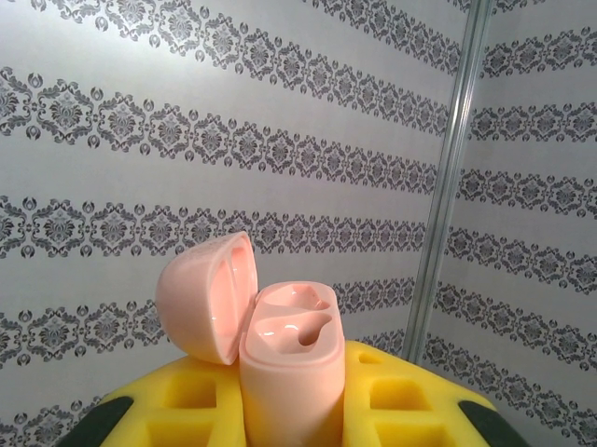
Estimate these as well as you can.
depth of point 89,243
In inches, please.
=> 17.9 inches
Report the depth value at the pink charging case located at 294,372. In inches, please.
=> 2.4 inches
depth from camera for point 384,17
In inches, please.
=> 26.4 inches
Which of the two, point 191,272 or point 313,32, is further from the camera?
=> Point 313,32
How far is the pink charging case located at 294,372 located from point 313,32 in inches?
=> 24.7 inches
